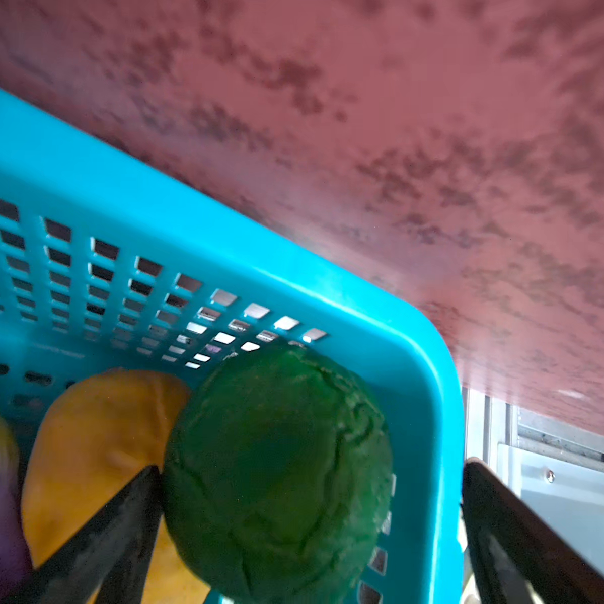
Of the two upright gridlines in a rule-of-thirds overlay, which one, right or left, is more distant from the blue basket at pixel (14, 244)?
right
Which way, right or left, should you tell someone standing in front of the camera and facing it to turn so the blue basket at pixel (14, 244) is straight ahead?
right
